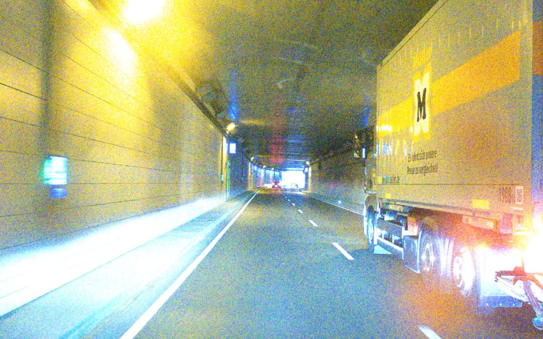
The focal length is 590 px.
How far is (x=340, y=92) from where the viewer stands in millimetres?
21266

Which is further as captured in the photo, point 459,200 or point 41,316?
point 459,200

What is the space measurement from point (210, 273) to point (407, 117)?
4.20 m

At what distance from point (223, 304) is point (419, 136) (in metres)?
3.94

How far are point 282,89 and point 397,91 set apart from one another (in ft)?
35.1

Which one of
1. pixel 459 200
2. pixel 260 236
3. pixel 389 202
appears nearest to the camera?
pixel 459 200

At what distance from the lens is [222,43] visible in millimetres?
14181

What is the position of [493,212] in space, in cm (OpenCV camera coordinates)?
(236, 44, 621)

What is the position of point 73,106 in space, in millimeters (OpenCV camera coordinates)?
(-2449, -747, 7399)

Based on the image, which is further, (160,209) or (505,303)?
(160,209)

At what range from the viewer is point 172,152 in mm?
15295

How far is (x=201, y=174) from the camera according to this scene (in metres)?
21.9

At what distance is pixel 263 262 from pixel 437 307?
4.65 meters

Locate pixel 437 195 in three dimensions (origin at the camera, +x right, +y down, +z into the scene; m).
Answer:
(2.27, 0.34, 8.01)

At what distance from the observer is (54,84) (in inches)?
270

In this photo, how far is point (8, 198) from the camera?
5681 millimetres

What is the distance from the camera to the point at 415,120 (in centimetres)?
932

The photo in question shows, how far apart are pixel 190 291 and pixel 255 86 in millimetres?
13033

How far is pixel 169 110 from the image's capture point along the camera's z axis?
14.6 metres

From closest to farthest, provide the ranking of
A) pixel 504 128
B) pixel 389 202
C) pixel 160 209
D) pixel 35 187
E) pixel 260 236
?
pixel 504 128
pixel 35 187
pixel 389 202
pixel 160 209
pixel 260 236

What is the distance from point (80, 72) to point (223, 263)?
15.6 ft

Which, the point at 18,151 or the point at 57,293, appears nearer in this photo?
the point at 18,151

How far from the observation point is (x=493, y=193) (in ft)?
19.9
